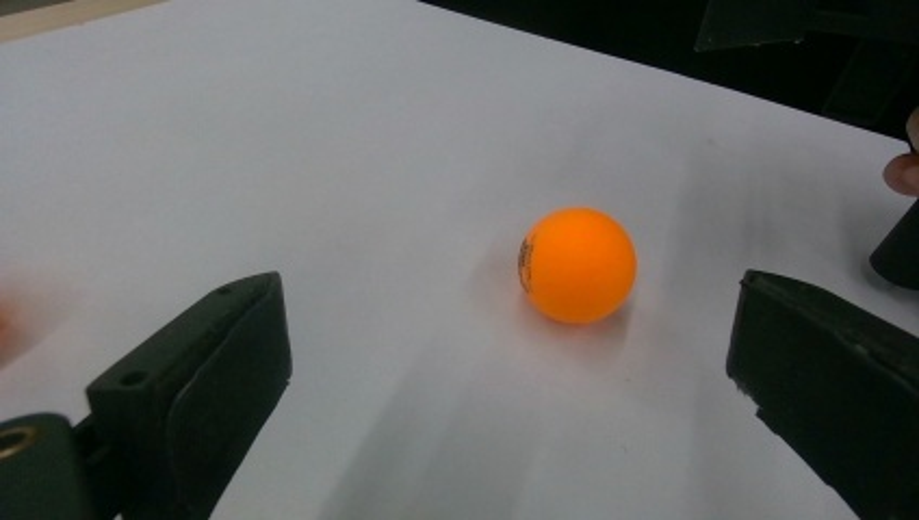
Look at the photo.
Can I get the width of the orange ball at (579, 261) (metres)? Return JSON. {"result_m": 0.04}
